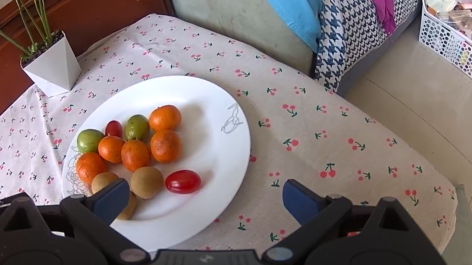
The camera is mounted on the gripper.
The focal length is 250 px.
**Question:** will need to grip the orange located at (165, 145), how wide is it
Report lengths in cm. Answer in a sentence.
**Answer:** Side to side, the width of the orange located at (165, 145) is about 3 cm.

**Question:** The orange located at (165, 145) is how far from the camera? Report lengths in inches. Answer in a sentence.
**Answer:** Relative to the camera, the orange located at (165, 145) sits at a depth of 9 in.

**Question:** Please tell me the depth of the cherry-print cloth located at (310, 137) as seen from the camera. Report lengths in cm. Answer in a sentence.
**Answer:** Measured from the camera, the cherry-print cloth located at (310, 137) is 23 cm away.

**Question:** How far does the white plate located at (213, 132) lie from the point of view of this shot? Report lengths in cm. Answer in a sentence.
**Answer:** The depth of the white plate located at (213, 132) is 24 cm.

